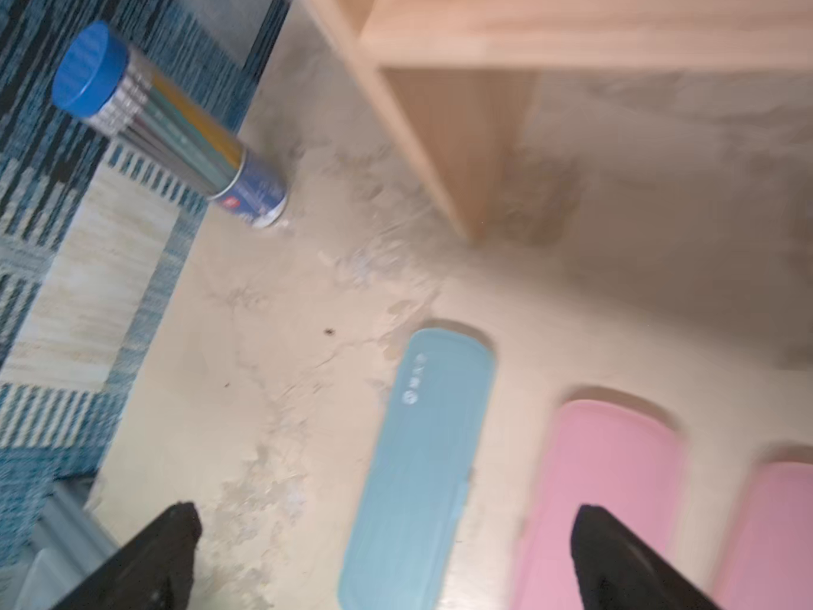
**Question:** How far must the jaws travel forward to reach the level of the light blue case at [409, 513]?
Options: 15.2 centimetres | 10.8 centimetres
**Answer:** 15.2 centimetres

**Question:** How far across, left or right, is the light blue case from the jaws? [centimetres]
**Answer:** 1.8 centimetres right.

